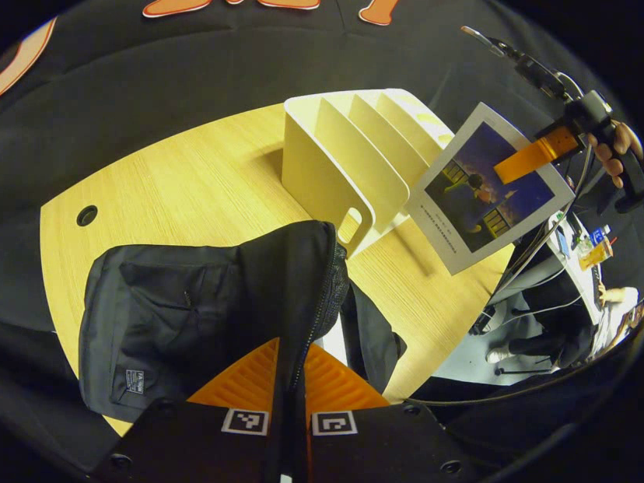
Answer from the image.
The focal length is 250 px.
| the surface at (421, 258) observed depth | 48cm. |
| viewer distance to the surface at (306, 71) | 56cm. |
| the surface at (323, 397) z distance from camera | 8cm. |
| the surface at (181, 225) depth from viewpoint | 40cm. |
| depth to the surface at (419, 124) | 44cm. |
